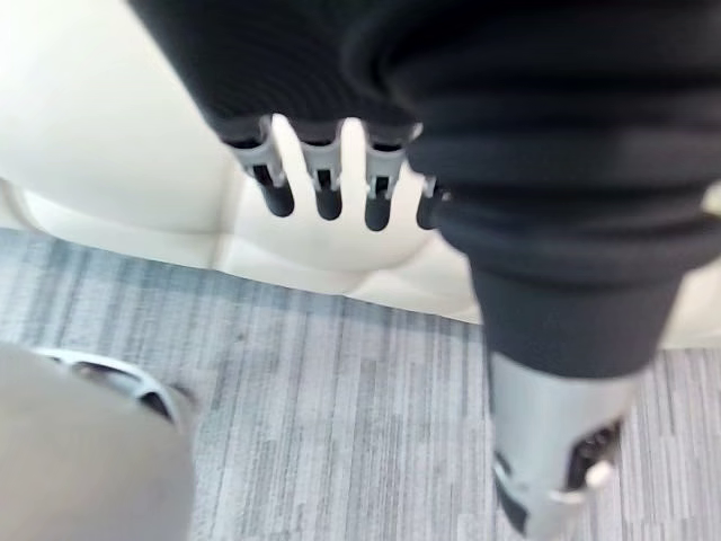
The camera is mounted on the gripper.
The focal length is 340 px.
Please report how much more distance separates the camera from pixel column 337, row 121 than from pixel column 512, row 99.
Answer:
2.5 centimetres
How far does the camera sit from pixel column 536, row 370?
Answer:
5.4 centimetres
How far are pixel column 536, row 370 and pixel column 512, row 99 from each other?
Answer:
4.0 centimetres
